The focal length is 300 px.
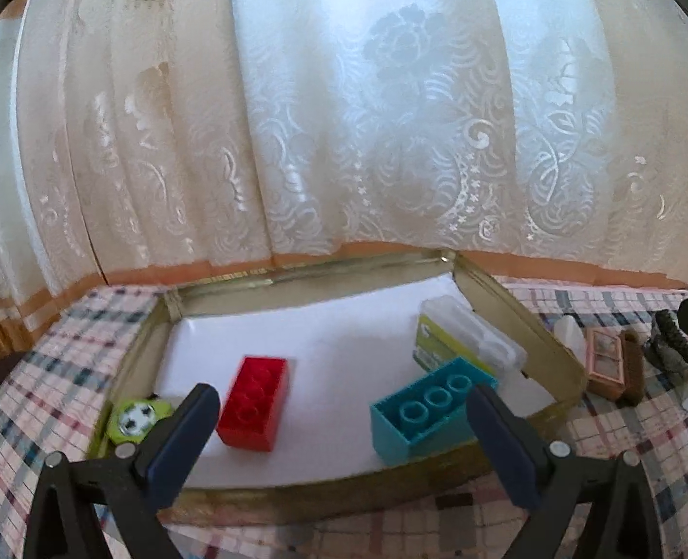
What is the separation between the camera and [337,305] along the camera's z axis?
0.932 ft

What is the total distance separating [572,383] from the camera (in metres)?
0.14

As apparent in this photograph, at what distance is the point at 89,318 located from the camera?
0.995 ft

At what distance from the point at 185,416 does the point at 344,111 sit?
304 mm

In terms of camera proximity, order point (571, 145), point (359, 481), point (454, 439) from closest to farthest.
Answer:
point (359, 481) → point (454, 439) → point (571, 145)

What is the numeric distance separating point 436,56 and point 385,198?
0.17m

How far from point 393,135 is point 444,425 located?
0.27 m

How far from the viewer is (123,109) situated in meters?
0.24

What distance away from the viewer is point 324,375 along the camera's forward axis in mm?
209

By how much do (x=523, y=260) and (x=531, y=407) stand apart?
211 mm

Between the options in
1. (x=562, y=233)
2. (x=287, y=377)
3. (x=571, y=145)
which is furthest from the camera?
(x=562, y=233)

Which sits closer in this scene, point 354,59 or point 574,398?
point 574,398

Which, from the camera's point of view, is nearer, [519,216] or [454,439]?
[454,439]

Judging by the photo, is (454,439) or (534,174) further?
(534,174)

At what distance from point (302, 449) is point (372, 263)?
186 millimetres

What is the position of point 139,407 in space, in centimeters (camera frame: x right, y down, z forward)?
(-12.3, 7.4, 13.5)

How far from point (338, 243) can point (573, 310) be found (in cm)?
28.3

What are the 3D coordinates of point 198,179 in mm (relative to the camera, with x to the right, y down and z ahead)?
(-158, -112, 285)

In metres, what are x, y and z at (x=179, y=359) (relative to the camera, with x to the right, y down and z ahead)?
(-0.141, 0.066, 0.220)

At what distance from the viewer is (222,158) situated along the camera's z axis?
273mm

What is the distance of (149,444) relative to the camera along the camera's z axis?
0.06 meters

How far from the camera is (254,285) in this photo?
0.896 ft

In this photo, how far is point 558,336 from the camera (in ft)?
0.63
